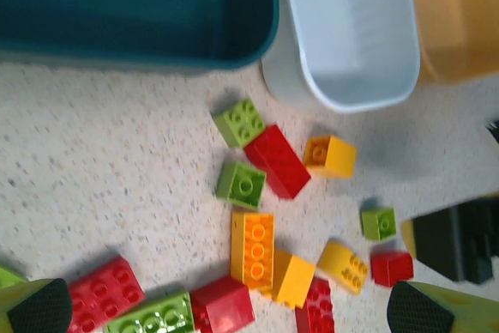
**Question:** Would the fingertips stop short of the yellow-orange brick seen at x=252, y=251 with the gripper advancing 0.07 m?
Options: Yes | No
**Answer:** Yes

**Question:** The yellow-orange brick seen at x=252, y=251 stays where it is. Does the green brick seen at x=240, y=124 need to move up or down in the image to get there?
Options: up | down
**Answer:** down

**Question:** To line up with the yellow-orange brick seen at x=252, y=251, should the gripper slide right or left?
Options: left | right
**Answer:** right

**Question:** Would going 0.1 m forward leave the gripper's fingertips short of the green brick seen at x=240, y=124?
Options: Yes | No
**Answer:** Yes

